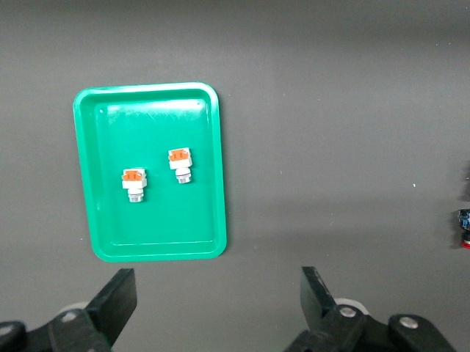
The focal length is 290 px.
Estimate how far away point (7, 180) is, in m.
0.563
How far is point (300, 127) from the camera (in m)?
0.540
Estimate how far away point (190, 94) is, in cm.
52.2
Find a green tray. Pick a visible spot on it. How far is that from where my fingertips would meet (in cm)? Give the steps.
Where the fingertips would meet: at (219, 286), depth ≈ 16.4 cm
Green tray: at (129, 125), depth ≈ 54.3 cm
Forward = object depth - fingertip depth = 54.3 - 16.4 = 37.9 cm
Right of the fingertips ≈ -19.6 cm
Down from the fingertips ≈ -16.6 cm
Straight-line distance = √(forward² + right² + down²) = √(37.9² + (-19.6)² + (-16.6)²) = 45.8 cm
